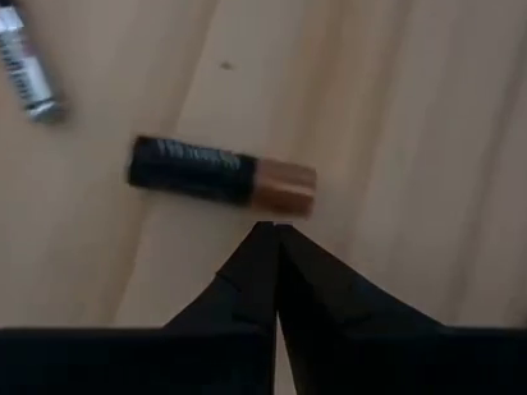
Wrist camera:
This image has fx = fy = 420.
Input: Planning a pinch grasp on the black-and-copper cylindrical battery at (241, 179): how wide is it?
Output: 1.3 cm
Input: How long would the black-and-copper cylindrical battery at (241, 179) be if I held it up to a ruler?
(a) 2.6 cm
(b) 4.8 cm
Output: (b) 4.8 cm
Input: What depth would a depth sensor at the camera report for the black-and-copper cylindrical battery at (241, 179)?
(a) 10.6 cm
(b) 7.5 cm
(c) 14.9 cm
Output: (a) 10.6 cm
